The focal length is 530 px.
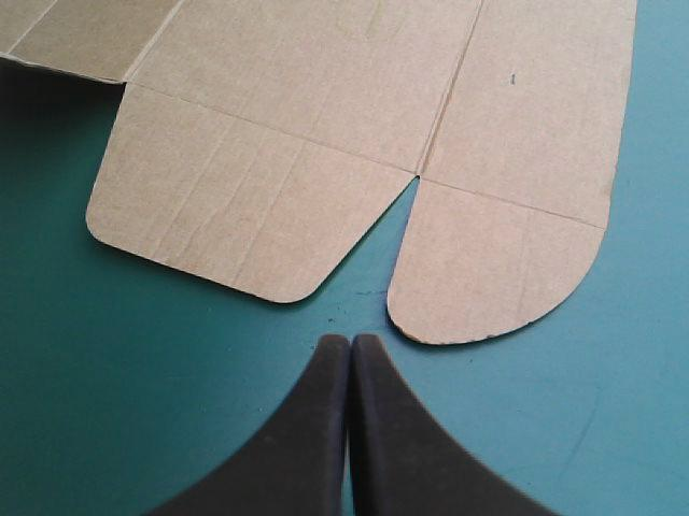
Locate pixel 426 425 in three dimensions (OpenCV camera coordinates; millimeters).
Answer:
(13, 30, 83)

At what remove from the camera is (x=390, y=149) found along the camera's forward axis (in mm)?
281

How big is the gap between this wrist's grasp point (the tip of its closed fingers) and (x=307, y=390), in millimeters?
32

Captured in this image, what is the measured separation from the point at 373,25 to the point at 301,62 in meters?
0.053

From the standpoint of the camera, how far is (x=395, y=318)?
0.230 metres

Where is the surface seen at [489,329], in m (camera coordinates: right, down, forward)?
(0.063, 0.042, 0.229)

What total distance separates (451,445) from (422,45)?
0.926 feet

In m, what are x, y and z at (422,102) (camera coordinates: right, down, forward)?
(0.044, -0.073, 0.297)

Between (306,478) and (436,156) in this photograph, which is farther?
(436,156)

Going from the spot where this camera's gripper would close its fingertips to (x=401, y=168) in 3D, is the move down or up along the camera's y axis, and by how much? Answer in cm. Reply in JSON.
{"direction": "up", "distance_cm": 6.6}

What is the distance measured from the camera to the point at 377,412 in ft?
0.281

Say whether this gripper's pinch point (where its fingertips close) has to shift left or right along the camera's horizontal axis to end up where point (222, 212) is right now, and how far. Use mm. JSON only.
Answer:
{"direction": "left", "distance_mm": 60}

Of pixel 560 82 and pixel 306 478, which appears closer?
pixel 306 478

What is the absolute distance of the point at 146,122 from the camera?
0.937 ft

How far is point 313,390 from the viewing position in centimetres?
9.2

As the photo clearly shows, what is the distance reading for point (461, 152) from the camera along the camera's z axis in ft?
0.924

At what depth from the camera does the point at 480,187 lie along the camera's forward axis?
0.272 metres

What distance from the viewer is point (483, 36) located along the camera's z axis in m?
0.323

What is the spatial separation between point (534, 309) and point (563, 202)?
0.062m

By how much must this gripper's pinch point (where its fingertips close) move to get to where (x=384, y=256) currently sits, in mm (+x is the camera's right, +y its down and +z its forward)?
(18, -21, 127)

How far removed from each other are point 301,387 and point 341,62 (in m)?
0.251

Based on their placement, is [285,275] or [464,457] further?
[285,275]

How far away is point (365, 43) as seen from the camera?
1.045ft

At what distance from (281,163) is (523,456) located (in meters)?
0.173

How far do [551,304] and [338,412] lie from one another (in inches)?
6.97
